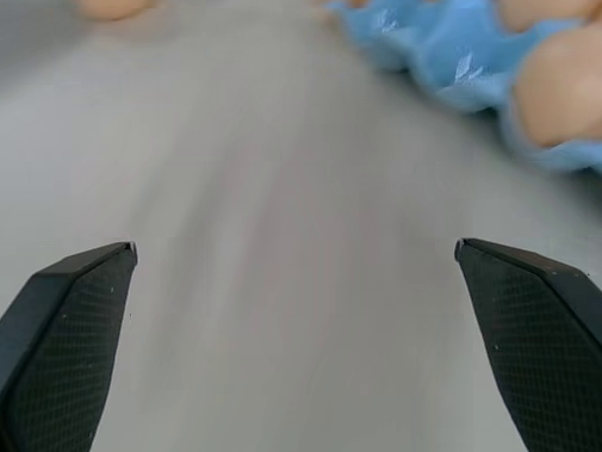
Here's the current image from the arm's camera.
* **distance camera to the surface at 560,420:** 7 cm
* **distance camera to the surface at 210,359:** 15 cm
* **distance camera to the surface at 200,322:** 16 cm
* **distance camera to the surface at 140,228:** 19 cm
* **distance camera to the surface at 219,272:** 18 cm
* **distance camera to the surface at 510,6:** 21 cm
